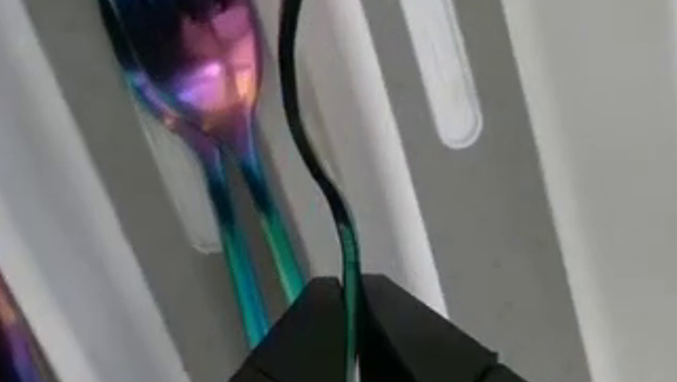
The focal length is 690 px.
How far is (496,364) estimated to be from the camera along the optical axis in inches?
3.06

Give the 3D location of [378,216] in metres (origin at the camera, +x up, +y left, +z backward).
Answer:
(-0.006, -0.009, -0.159)

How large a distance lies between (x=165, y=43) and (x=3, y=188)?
0.043m

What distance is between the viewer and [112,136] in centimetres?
13.6

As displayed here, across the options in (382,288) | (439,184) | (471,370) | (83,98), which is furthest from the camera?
(439,184)

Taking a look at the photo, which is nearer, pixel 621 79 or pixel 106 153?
pixel 106 153

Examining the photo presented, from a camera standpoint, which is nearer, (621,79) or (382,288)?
(382,288)

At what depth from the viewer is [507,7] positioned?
0.516 ft

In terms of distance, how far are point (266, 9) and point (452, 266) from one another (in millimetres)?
76

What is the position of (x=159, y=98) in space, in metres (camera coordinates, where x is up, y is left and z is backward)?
(0.019, 0.036, -0.135)

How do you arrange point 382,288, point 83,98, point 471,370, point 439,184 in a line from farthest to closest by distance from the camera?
point 439,184
point 83,98
point 382,288
point 471,370

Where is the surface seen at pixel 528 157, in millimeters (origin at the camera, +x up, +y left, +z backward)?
(8, -45, -168)

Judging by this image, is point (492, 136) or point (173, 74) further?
point (492, 136)

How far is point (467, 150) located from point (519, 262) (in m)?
0.033

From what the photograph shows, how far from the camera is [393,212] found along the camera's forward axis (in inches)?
6.30

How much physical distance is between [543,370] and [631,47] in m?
0.085

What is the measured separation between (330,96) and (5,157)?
0.223ft

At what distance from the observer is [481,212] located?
16.8 cm

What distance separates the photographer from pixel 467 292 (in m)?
0.172

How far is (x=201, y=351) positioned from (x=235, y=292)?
16 millimetres

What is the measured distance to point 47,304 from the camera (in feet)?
0.457

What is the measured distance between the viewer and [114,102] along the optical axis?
5.32 inches

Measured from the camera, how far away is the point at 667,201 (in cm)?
18.4
